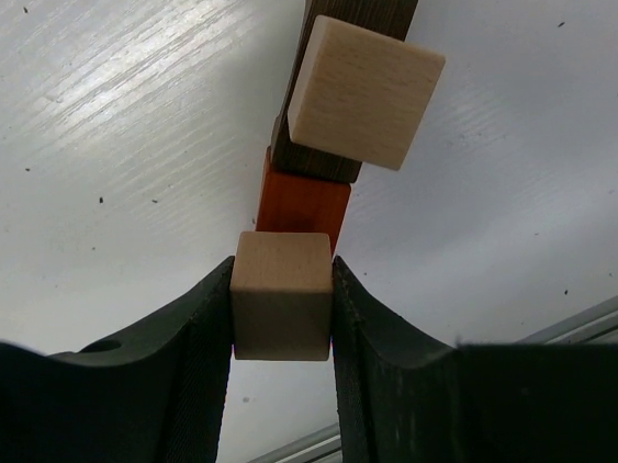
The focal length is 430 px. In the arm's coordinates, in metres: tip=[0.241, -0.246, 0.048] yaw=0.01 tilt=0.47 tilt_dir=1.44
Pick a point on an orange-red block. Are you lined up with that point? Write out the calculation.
Orange-red block: at (296, 203)
Spot straight below the gripper: (283, 263)
Error right in the picture ≈ 0.005 m
Error up in the picture ≈ 0.020 m
Picture right, in the arm's axes = (cos(yaw), sin(yaw)) = (cos(0.01), sin(0.01)) = (1.000, 0.010)
Picture up, in the arm's axes = (-sin(yaw), cos(yaw)) = (-0.010, 1.000)
Move = error right · picture right + error up · picture up = 0.005 · (1.000, 0.010) + 0.020 · (-0.010, 1.000) = (0.005, 0.020) m
Target = tip + move = (0.241, -0.246) + (0.005, 0.020) = (0.246, -0.226) m
Length of the move = √(0.005² + 0.020²) = 0.021 m
Lined up (within 0.02 m)? 0.021 ≥ 0.02, so no
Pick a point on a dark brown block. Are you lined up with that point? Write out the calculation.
Dark brown block: at (364, 3)
Spot straight below the gripper: (283, 263)
Error right in the picture ≈ 0.024 m
Error up in the picture ≈ 0.082 m
Picture right, in the arm's axes = (cos(yaw), sin(yaw)) = (cos(0.01), sin(0.01)) = (1.000, 0.010)
Picture up, in the arm's axes = (-sin(yaw), cos(yaw)) = (-0.010, 1.000)
Move = error right · picture right + error up · picture up = 0.024 · (1.000, 0.010) + 0.082 · (-0.010, 1.000) = (0.023, 0.082) m
Target = tip + move = (0.241, -0.246) + (0.023, 0.082) = (0.264, -0.164) m
Length of the move = √(0.023² + 0.082²) = 0.085 m
Lined up (within 0.02 m)? 0.085 ≥ 0.02, so no
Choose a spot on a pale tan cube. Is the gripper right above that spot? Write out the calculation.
Pale tan cube: at (364, 86)
Spot straight below the gripper: (283, 263)
Error right in the picture ≈ 0.020 m
Error up in the picture ≈ 0.063 m
Picture right, in the arm's axes = (cos(yaw), sin(yaw)) = (cos(0.01), sin(0.01)) = (1.000, 0.010)
Picture up, in the arm's axes = (-sin(yaw), cos(yaw)) = (-0.010, 1.000)
Move = error right · picture right + error up · picture up = 0.020 · (1.000, 0.010) + 0.063 · (-0.010, 1.000) = (0.019, 0.063) m
Target = tip + move = (0.241, -0.246) + (0.019, 0.063) = (0.260, -0.183) m
Length of the move = √(0.019² + 0.063²) = 0.066 m
Lined up (within 0.02 m)? 0.066 ≥ 0.02, so no
